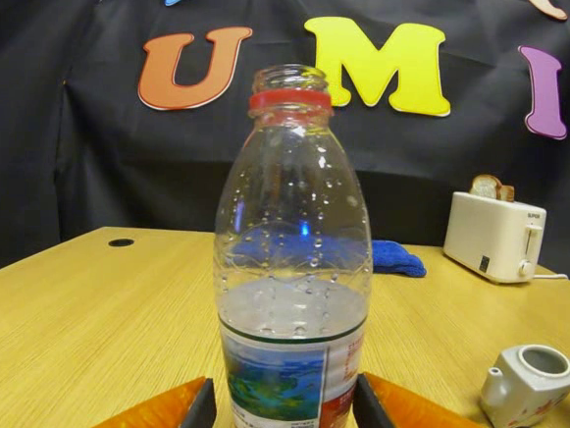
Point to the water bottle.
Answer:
(293,289)

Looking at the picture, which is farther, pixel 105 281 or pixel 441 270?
pixel 441 270

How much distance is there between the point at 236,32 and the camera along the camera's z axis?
2.183 ft

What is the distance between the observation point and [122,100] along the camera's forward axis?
0.690 meters

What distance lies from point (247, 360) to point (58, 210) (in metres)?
0.863

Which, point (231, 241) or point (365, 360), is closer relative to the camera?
point (231, 241)

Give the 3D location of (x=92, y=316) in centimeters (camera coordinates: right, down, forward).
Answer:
(-20.7, 11.6, 27.2)

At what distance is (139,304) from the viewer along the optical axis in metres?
0.317

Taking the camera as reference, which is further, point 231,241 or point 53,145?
point 53,145

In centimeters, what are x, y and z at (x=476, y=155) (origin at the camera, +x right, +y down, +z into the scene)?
(44.4, -17.2, 63.1)

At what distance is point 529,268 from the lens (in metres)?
0.410

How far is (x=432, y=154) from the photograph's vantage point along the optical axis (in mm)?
640

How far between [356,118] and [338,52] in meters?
0.191

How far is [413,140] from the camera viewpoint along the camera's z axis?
2.100 feet

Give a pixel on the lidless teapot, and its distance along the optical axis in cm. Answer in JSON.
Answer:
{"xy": [528, 384], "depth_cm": 11.2}

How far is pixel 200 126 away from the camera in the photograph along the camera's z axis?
0.674m

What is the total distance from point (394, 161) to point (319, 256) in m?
0.612

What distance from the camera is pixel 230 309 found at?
0.344 feet

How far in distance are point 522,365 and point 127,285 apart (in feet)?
1.415
